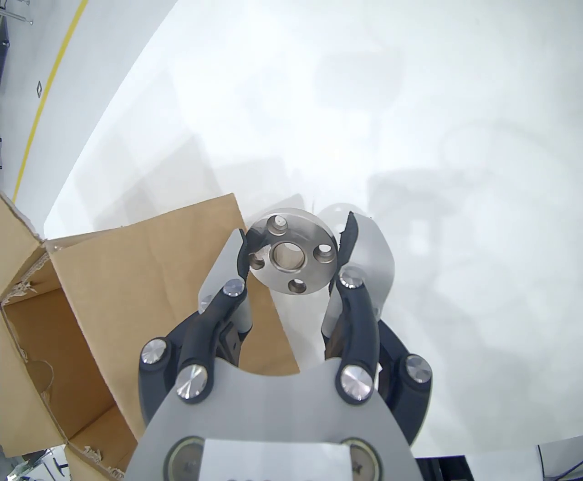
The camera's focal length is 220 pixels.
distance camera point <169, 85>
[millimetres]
259 millimetres

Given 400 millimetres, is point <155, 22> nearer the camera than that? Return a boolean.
False

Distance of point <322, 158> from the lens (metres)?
0.201 metres

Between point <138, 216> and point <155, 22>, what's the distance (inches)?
51.1 inches

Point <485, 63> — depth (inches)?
5.4 inches

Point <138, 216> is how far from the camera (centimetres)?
33.8 centimetres

